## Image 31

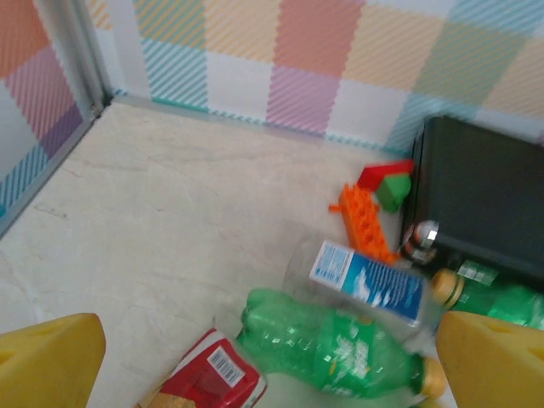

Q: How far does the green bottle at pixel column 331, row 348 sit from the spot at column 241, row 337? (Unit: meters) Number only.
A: 0.068
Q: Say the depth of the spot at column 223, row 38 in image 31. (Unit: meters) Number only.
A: 0.407
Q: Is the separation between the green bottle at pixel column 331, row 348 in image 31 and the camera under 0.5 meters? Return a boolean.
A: true
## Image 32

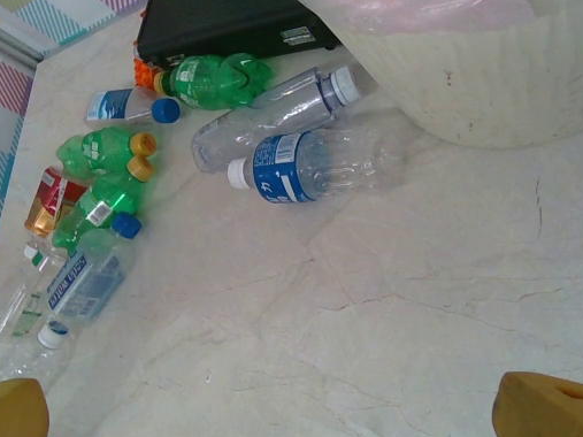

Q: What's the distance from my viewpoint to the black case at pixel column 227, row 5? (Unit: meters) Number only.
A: 0.487
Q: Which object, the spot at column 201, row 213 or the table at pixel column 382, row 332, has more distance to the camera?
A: spot at column 201, row 213
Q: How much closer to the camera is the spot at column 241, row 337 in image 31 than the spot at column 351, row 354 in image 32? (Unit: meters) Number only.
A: 0.123
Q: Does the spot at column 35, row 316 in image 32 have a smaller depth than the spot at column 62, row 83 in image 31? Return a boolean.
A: false
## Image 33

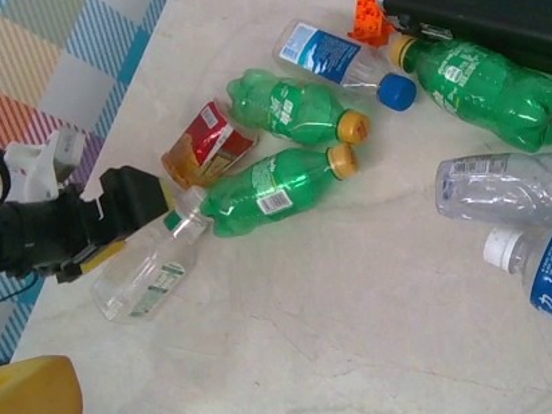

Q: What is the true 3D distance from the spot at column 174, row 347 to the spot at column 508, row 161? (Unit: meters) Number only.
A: 0.389
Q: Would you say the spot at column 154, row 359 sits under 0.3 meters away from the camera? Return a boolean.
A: false
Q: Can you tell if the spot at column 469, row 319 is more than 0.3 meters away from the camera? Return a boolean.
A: true
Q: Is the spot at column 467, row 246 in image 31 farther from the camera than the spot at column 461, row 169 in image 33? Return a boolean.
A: false
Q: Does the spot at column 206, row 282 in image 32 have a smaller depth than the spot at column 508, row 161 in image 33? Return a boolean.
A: false
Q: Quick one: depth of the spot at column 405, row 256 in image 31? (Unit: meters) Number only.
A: 0.334
